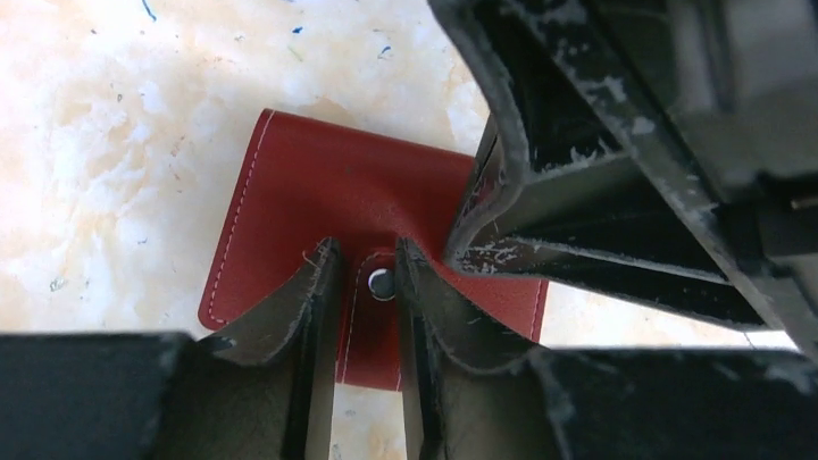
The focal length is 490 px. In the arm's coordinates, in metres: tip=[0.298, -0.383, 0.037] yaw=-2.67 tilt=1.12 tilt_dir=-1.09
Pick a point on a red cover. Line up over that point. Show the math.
Red cover: pixel (340, 182)
Going straight down, the gripper lands at: (367, 251)
Gap right in the picture: about -0.009 m
Gap up in the picture: about 0.022 m
Picture right, in the arm's axes = (cos(yaw), sin(yaw)) = (cos(-2.67), sin(-2.67)) = (-0.891, -0.454)
Picture up, in the arm's axes = (-sin(yaw), cos(yaw)) = (0.454, -0.891)
Move = gap right * picture right + gap up * picture up = -0.009 * (-0.891, -0.454) + 0.022 * (0.454, -0.891) = (0.018, -0.016) m
Target = tip + move = (0.298, -0.383) + (0.018, -0.016) = (0.316, -0.399) m
Distance to move = sqrt(0.018^2 + (-0.016)^2) = 0.024 m
Lined up to begin with (within 0.02 m)? 0.024 >= 0.02, so no
